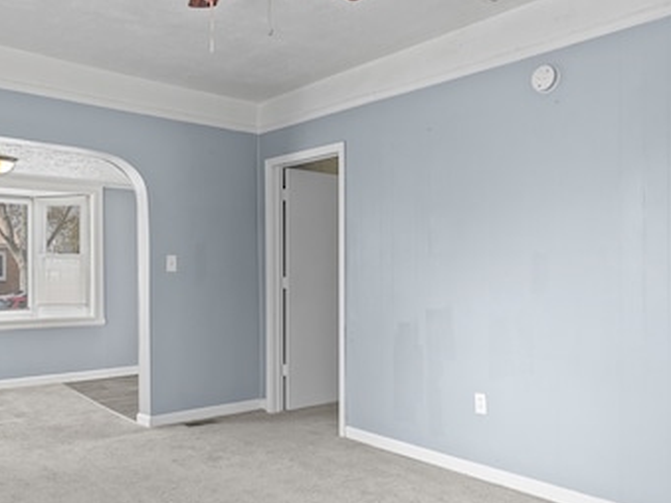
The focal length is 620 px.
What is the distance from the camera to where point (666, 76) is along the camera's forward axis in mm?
2977

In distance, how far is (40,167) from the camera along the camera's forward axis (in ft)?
21.0

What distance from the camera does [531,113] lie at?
3.50 m

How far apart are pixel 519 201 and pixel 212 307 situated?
270cm

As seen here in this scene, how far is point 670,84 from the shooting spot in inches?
117

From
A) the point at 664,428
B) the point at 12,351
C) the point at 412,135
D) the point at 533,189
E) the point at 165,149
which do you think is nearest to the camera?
the point at 664,428

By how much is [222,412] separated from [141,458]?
1.21 m

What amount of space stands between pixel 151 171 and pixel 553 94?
2.95 metres

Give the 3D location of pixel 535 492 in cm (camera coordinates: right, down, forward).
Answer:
(107, 130, 337)

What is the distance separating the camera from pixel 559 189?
3362mm

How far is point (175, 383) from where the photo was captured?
4.85 meters

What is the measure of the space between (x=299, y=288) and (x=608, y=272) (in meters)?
2.82

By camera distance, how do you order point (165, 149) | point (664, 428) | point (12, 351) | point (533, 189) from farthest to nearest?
point (12, 351) → point (165, 149) → point (533, 189) → point (664, 428)

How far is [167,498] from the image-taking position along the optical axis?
10.6ft

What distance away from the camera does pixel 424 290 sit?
403 centimetres

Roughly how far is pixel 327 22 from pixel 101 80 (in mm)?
1838

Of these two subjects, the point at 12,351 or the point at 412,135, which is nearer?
the point at 412,135

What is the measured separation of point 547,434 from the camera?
3.35m

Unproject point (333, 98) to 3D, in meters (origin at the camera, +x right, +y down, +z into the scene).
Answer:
(-0.03, -1.14, 4.70)

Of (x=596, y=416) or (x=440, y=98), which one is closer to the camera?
(x=596, y=416)

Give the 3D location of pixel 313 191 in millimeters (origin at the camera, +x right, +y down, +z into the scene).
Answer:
(-209, -533, 5555)

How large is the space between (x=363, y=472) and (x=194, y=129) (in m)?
2.99

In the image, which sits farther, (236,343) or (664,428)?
(236,343)
